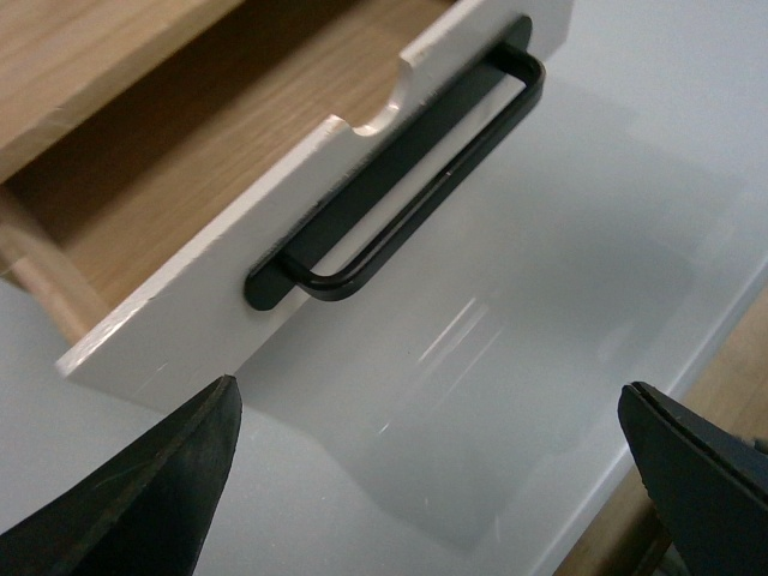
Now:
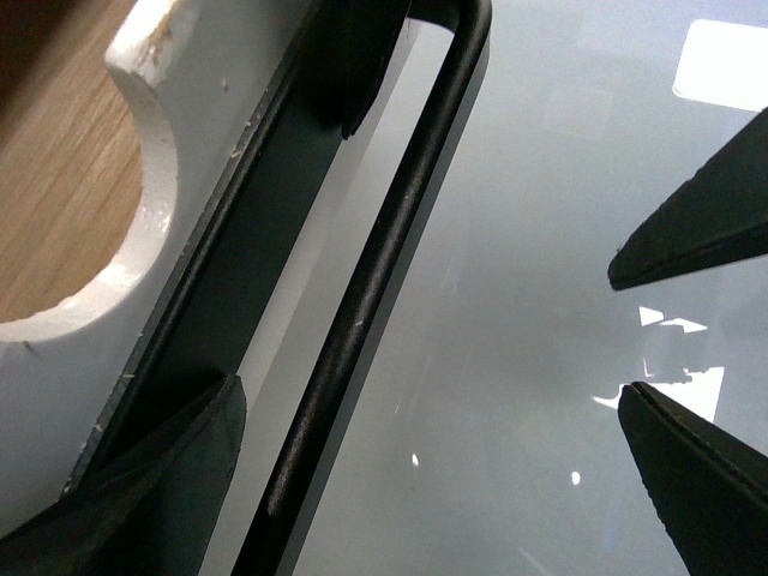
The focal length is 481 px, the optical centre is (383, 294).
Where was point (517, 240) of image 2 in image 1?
[541, 240]
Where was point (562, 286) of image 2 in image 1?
[558, 275]
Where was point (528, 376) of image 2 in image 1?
[515, 319]
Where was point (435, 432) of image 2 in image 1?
[444, 332]
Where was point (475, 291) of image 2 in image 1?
[502, 261]
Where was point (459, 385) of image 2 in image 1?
[470, 311]
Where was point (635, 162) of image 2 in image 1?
[638, 218]
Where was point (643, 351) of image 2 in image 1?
[594, 328]
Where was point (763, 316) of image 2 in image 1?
[679, 331]
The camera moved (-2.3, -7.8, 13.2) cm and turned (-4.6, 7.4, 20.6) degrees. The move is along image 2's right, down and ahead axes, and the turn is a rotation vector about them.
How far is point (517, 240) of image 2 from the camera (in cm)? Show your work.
Same point in image 1: (541, 240)
Lens distortion: small
With the camera's turn undone = (541, 240) rotated by (4.6, -7.4, -20.6) degrees = (443, 163)
Shift in y = 163 − 240 = -77 px
Pixels from centre = 163 − 294 = -131 px
Depth = (focal length × move down − pixels from centre × move ahead) / shift = (481 × (-7.8) − (-131) × 13.2) / (-77) = (-3751.8 − (-1729.2)) / (-77) = -2022.6 / (-77) = 26.3 cm
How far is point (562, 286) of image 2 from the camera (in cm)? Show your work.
Same point in image 1: (558, 275)
Lens distortion: small
With the camera's turn undone = (558, 275) rotated by (4.6, -7.4, -20.6) degrees = (469, 190)
Shift in y = 190 − 286 = -96 px
Pixels from centre = 190 − 294 = -104 px
Depth = (focal length × move down − pixels from centre × move ahead) / shift = (481 × (-7.8) − (-104) × 13.2) / (-96) = (-3751.8 − (-1372.8)) / (-96) = -2379 / (-96) = 24.8 cm
